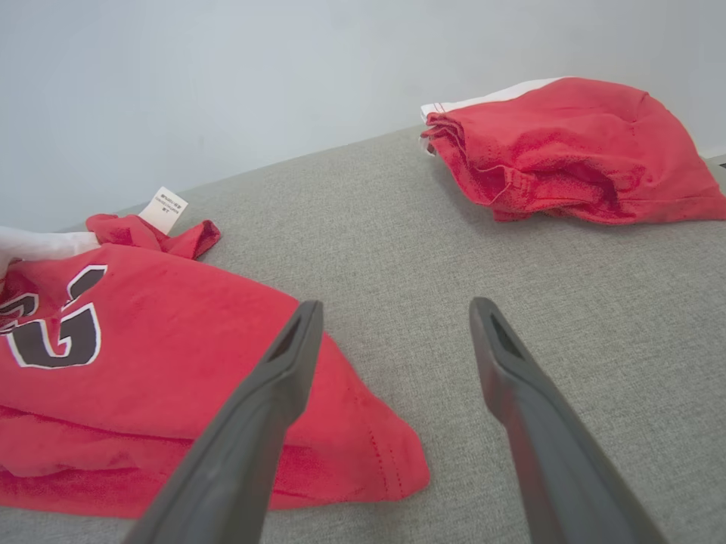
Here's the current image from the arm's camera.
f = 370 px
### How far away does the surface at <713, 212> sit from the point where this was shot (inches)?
About 7.3 inches from the camera.

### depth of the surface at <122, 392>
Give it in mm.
The camera is 185 millimeters from the surface at <122, 392>.

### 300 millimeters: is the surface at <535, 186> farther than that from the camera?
no

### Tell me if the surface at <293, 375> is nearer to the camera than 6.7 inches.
yes

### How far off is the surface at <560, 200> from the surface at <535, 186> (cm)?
1.6 centimeters or so.

